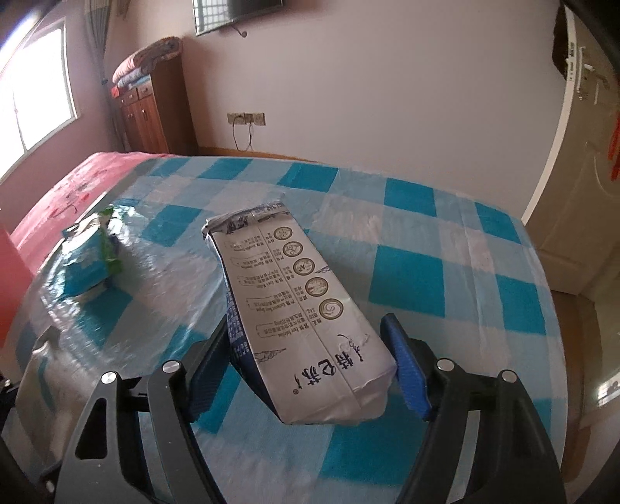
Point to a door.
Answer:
(581, 155)

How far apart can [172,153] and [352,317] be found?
2090 millimetres

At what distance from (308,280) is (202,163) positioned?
0.274 m

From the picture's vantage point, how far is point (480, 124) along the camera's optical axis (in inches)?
30.56

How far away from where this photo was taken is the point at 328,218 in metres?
0.206

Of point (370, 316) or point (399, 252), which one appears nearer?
point (370, 316)

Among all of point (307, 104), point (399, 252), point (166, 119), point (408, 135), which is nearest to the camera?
point (399, 252)

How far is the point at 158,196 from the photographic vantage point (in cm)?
24.4

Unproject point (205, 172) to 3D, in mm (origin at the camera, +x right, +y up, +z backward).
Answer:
(-137, 109, -274)

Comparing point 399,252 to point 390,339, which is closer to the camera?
point 390,339

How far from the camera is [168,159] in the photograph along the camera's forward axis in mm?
319

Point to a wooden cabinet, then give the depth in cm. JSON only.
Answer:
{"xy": [147, 113], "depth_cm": 133.7}

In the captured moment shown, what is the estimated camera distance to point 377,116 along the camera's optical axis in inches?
40.52

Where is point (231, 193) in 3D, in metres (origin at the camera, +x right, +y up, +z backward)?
(-0.085, 0.067, -0.237)

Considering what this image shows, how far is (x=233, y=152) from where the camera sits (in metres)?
1.655

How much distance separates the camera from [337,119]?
1.144m

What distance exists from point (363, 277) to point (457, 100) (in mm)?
1130

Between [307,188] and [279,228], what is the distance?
0.115m

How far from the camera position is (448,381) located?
63 mm
